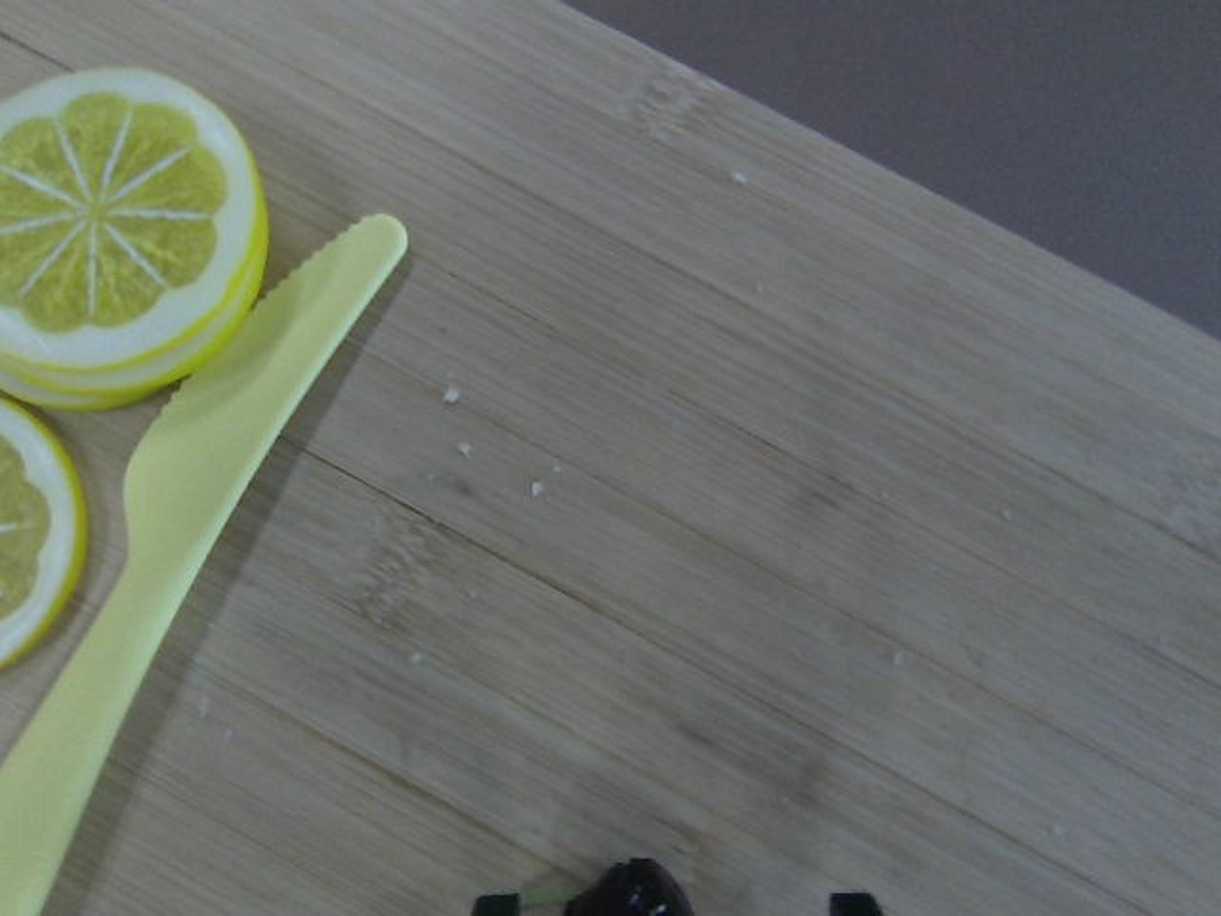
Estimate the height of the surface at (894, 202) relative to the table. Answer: 0 millimetres
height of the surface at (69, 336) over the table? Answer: 17 millimetres
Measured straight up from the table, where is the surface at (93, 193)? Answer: 17 millimetres
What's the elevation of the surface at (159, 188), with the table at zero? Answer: 17 millimetres
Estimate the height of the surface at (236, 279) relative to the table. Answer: 15 millimetres
